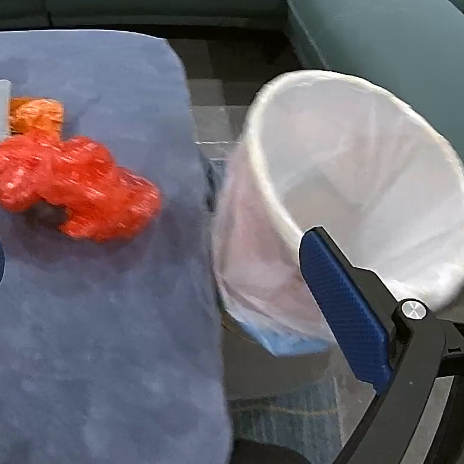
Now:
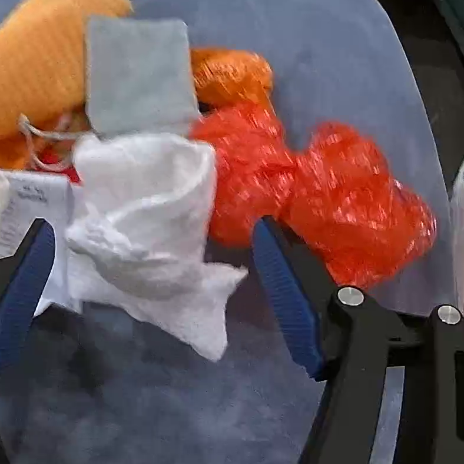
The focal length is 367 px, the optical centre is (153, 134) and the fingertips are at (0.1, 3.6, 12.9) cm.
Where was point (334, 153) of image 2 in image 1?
[70, 150]
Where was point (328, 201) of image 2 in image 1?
[64, 179]
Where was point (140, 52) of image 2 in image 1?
out of view
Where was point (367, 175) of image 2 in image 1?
[91, 162]
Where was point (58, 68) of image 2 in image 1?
out of view
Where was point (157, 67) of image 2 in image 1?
out of view
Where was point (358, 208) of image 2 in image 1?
[80, 182]
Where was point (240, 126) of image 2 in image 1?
[24, 142]
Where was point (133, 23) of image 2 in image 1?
out of view
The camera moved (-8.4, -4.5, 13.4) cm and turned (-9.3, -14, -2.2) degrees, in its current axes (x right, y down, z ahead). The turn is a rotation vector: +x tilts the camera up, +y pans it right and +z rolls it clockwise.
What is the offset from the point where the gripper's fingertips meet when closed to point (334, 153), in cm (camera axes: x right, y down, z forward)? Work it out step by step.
Match in image 1: (70, 150)
Lens distortion: too large to triangulate
Depth by eye ≈ 16.2 cm
Right of the camera ≈ 8.7 cm
Down from the camera ≈ 0.9 cm
Offset = (right, down, depth) - fingertips = (8.7, 0.9, 16.2) - (0.1, 3.6, 12.9) = (8.6, -2.7, 3.3) cm
If I closed now, would that point be between the fingertips? no
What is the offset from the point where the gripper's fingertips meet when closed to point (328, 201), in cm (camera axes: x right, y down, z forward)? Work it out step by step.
Match in image 1: (64, 179)
Lens distortion: too large to triangulate
Depth by eye ≈ 15.2 cm
Right of the camera ≈ 8.0 cm
Down from the camera ≈ 3.0 cm
Offset = (right, down, depth) - fingertips = (8.0, 3.0, 15.2) - (0.1, 3.6, 12.9) = (7.9, -0.6, 2.3) cm
If I closed now, would that point be between the fingertips? no
